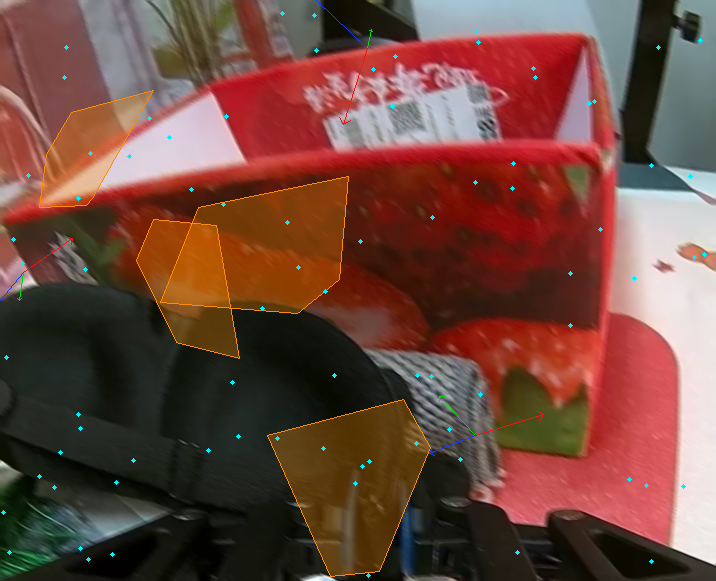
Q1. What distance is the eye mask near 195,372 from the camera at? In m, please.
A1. 0.180 m.

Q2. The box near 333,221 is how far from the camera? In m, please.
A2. 0.162 m.

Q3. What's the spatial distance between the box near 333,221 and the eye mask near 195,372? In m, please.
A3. 0.074 m.

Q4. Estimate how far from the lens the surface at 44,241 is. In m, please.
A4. 0.238 m.

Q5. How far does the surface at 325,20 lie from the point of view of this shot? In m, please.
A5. 0.931 m.

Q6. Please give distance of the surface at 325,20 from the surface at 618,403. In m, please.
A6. 0.955 m.

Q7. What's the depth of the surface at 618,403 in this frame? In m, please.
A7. 0.203 m.

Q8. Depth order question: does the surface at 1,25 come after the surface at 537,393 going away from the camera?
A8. Yes.

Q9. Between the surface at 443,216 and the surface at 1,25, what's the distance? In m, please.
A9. 0.607 m.

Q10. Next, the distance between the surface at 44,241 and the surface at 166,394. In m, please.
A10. 0.121 m.

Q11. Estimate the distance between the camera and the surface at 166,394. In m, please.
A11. 0.197 m.

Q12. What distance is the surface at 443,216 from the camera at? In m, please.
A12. 0.146 m.

